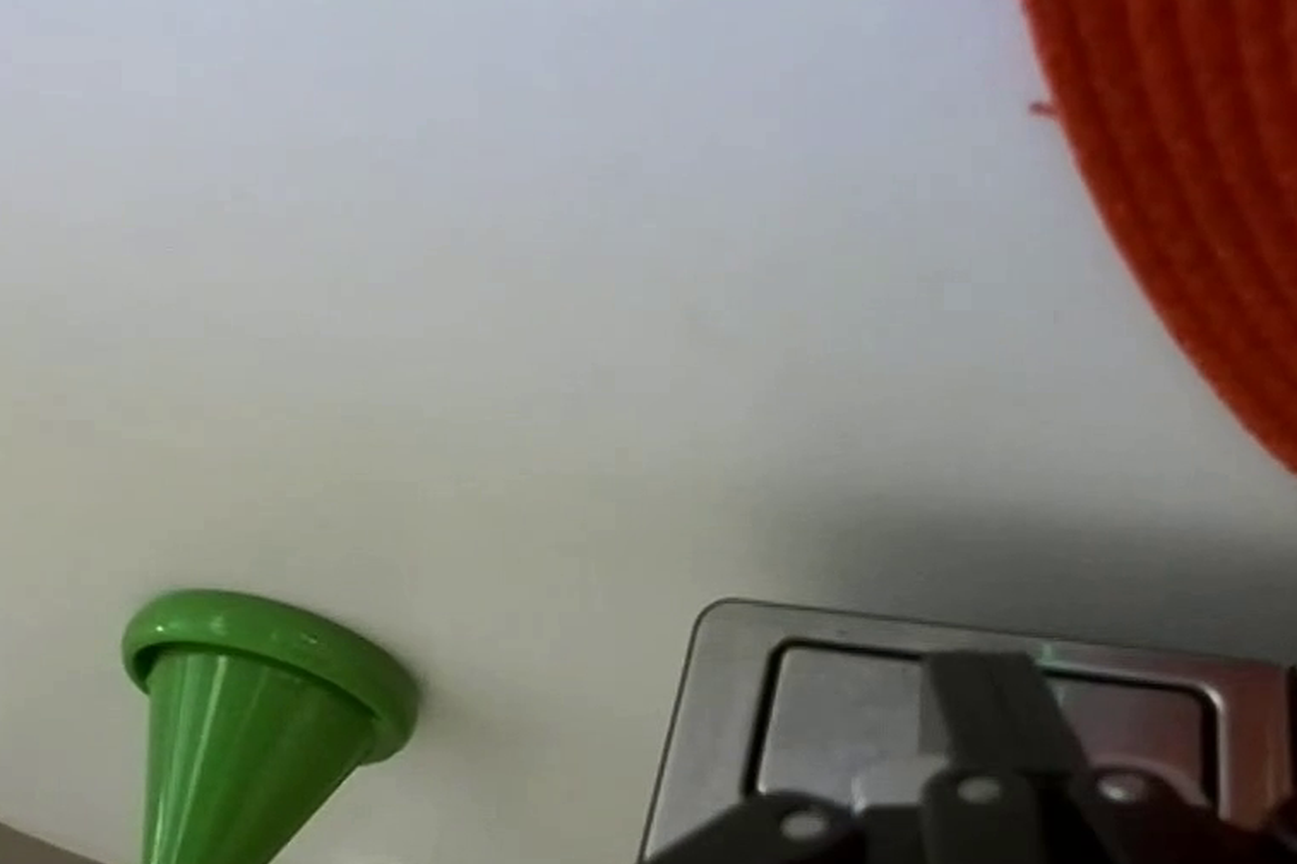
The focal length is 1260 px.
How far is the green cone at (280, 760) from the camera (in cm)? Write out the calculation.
Physical span ≈ 5.6 cm
Endpoints: (148, 769), (393, 753)
Apparent span = √((393 − 148)² + (769 − 753)²) = 246 px
Distance from the camera = focal length × physical span ÷ apparent span = 1260 × 5.6 ÷ 246 = 28.7 cm
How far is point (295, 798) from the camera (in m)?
0.292
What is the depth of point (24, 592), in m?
0.303
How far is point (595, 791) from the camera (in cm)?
34.7
